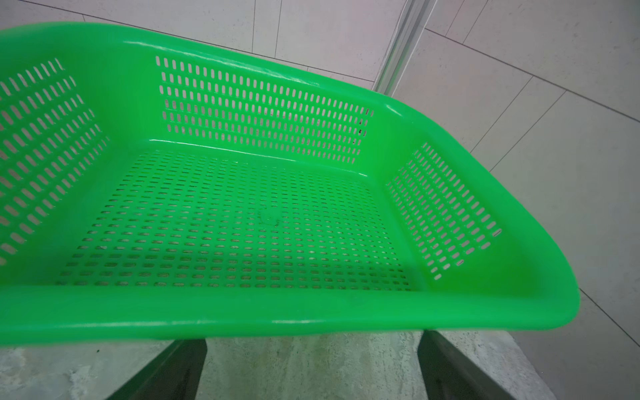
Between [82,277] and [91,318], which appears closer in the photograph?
[91,318]

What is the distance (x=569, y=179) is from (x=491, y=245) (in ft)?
0.290

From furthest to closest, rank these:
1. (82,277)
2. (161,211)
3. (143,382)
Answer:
(161,211)
(82,277)
(143,382)

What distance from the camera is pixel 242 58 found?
236mm

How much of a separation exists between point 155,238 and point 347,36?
408 millimetres

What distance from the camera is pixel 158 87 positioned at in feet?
0.758

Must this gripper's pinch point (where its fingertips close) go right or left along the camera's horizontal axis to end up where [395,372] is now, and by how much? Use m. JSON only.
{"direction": "right", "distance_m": 0.064}

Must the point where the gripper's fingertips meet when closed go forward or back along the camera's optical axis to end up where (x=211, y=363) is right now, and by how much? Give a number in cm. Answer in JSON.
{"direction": "forward", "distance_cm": 4.9}

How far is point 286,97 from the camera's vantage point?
0.257 m

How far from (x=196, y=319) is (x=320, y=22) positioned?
43.5 cm

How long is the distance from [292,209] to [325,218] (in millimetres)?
38

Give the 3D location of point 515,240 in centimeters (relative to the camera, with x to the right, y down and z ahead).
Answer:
(15.4, 2.0, 16.8)

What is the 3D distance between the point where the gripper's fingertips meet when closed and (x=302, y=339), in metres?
0.082

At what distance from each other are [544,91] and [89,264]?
1.290 feet

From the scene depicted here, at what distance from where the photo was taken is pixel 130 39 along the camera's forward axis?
20.8cm

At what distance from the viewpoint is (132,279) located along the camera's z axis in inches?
6.27

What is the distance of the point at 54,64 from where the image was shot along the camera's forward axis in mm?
174

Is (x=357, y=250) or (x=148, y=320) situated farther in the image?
(x=357, y=250)

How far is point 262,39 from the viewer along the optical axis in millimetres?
358

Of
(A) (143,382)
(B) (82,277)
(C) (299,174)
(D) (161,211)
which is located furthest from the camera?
(C) (299,174)

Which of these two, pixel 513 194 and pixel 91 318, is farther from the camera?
pixel 513 194

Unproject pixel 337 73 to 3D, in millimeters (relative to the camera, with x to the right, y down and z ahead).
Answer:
(52, -243, 421)

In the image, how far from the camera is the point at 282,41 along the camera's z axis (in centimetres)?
36.7

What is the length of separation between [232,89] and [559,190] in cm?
32.2

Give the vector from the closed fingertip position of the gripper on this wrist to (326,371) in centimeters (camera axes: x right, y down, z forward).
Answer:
(1.1, 5.4, 6.3)

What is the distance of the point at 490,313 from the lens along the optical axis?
10.5 centimetres

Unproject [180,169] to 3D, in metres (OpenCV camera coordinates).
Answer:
(-0.140, -0.042, 0.241)
